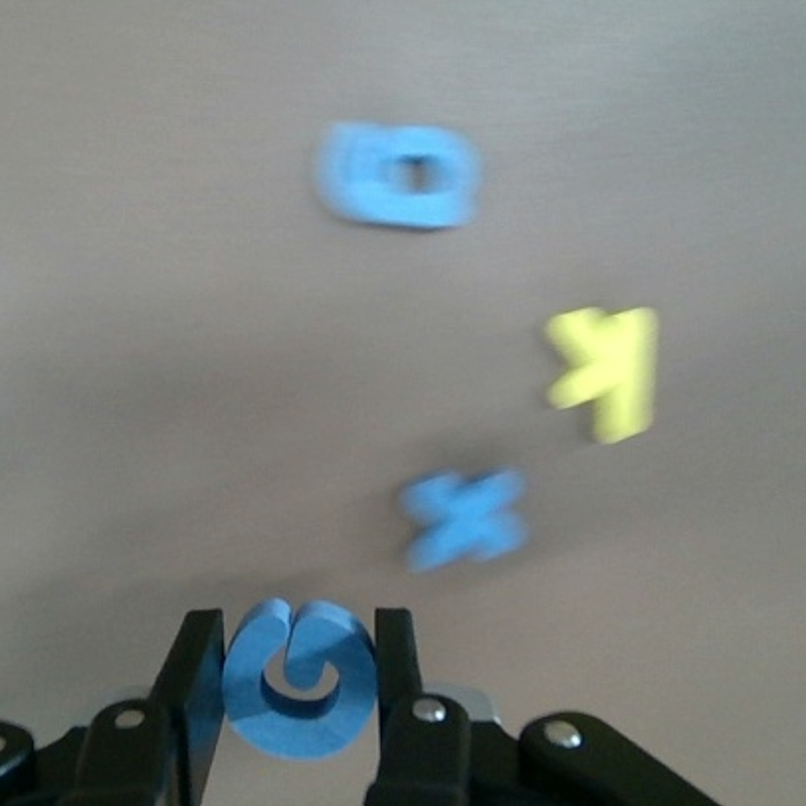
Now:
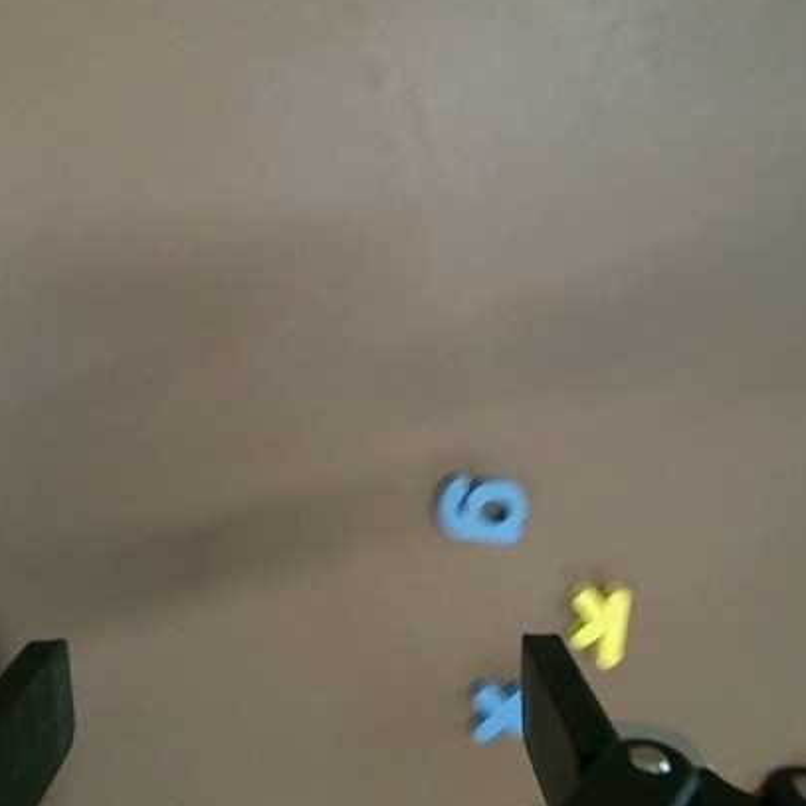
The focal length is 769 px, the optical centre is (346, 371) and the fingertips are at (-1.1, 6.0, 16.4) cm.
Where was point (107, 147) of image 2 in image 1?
out of view
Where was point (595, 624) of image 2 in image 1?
[594, 370]
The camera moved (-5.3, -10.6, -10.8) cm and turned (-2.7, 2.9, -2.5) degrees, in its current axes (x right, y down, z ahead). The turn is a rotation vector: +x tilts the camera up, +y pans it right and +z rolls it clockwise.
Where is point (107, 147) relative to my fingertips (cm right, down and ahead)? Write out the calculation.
Match in image 1: out of view, so can't triangulate
Depth by eye ≈ 25.9 cm
Right of the camera = (x - centre x) × depth / focal length = (107 - 346) × 25.9 / 769 = -8.0 cm
Down from the camera = (y - centre y) × depth / focal length = (147 - 371) × 25.9 / 769 = -7.5 cm
From the fingertips = (right, down, depth) - fingertips = (-8.0, -7.5, 25.9) - (-1.1, 6.0, 16.4) = (-6.9, -13.5, 9.5) cm
Would the fingertips close on that exact spot? no
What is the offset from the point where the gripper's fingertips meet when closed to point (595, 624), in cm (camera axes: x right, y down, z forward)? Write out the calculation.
Match in image 1: (594, 370)
Lens distortion: small
Without the rotation = (594, 370) rotated by (2.7, -2.9, 2.5) degrees = (552, 344)
Disparity in y = 344 - 624 = -280 px
Pixels from centre = 344 - 371 = -27 px
Depth = (focal length × move down - pixels from centre × move ahead) / disparity = (769 × (-10.6) - (-27) × (-10.8)) / (-280) = (-8151.4 - 291.6) / (-280) = -8443 / (-280) = 30.2 cm
Right of the camera = (x - centre x) × depth / focal length = (595 - 346) × 30.2 / 769 = 9.8 cm
Down from the camera = (y - centre y) × depth / focal length = (624 - 371) × 30.2 / 769 = 9.9 cm
From the fingertips = (right, down, depth) - fingertips = (9.8, 9.9, 30.2) - (-1.1, 6.0, 16.4) = (10.9, 3.9, 13.8) cm
Would the fingertips close on that exact spot? no
